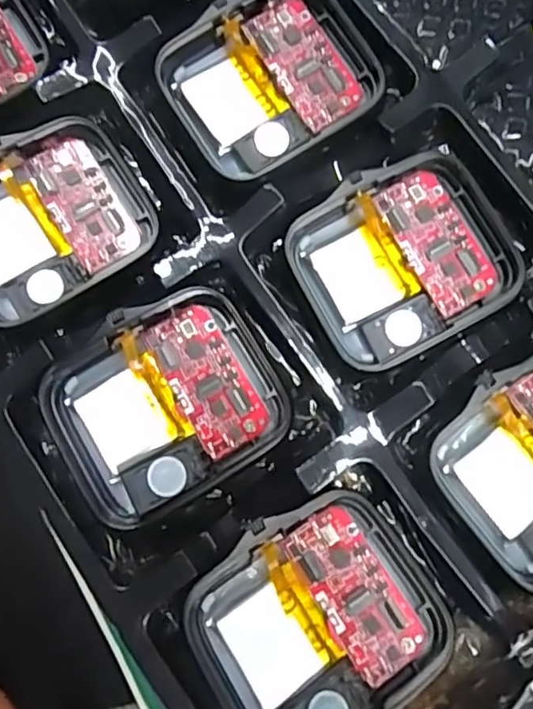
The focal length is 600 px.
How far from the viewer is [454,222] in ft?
0.410

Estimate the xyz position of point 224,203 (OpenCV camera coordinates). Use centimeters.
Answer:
(-0.9, -3.2, 12.5)

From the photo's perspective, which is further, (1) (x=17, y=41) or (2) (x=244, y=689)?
(1) (x=17, y=41)

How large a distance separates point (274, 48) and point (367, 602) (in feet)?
0.377

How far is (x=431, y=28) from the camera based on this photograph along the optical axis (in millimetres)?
135

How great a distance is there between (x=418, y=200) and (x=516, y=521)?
0.224 feet

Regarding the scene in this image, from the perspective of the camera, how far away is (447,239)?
0.125 m

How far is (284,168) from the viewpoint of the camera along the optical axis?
0.405ft

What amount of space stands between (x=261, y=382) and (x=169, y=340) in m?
0.021

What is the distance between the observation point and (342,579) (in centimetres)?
11.8

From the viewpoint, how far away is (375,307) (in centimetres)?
12.5

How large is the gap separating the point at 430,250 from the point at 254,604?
0.078 meters

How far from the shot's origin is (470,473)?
0.123 meters

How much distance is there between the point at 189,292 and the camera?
121 mm

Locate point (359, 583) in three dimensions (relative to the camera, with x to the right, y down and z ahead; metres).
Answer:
(0.018, 0.043, 0.118)

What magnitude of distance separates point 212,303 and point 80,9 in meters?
0.075

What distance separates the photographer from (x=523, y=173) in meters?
0.130

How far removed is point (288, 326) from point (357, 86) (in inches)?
2.15

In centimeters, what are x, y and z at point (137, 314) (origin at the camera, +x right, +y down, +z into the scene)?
(-2.6, -0.8, 12.0)
